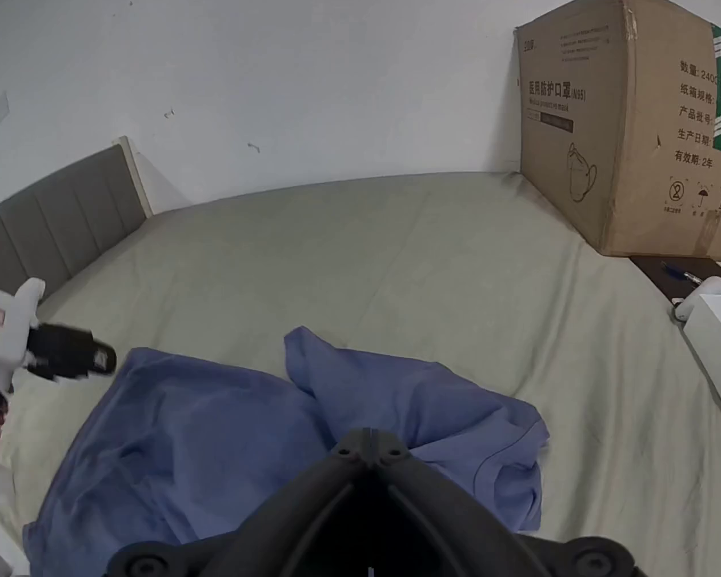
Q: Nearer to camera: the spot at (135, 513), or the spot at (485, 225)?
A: The spot at (135, 513)
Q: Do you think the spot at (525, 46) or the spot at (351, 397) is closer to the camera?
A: The spot at (351, 397)
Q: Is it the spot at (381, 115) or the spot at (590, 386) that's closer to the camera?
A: The spot at (590, 386)
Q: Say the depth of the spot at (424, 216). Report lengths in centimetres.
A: 71.1 cm
